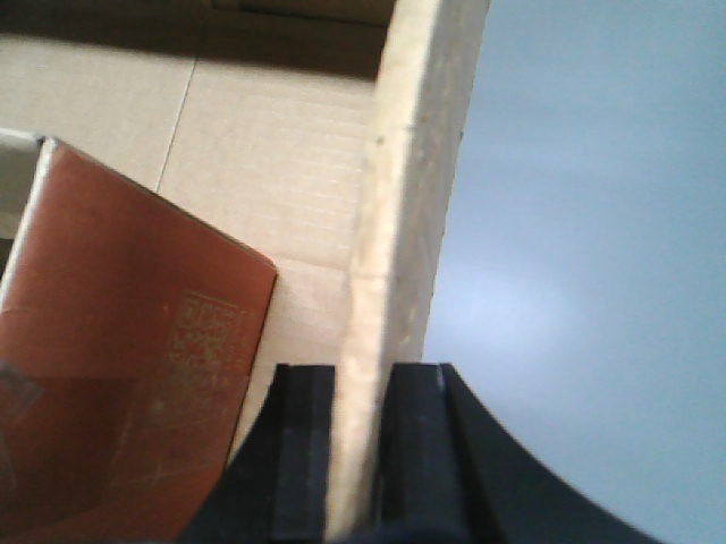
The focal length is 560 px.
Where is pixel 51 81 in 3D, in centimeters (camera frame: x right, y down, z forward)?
(-17.9, -10.0, 32.5)

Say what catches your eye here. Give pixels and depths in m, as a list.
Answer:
- red-orange printed panel (125, 340): 0.188 m

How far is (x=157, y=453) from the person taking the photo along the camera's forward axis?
0.720 feet

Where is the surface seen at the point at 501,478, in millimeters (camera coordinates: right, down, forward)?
(19, 30, 75)

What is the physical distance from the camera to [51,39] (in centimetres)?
33.3

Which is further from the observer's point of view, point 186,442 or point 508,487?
point 186,442

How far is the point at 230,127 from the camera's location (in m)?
0.304

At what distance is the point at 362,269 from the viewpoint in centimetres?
9.7

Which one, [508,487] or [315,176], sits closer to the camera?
[508,487]

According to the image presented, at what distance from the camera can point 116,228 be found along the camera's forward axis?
17.6 cm

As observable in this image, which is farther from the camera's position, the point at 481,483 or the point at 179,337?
the point at 179,337

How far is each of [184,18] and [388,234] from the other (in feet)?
0.914

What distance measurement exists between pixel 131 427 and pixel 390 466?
0.484ft

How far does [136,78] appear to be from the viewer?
31.8cm

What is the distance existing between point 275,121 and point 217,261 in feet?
0.331

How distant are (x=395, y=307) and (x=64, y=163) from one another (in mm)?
106

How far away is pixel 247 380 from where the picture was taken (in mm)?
274

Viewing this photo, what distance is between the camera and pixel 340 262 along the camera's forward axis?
28.4cm
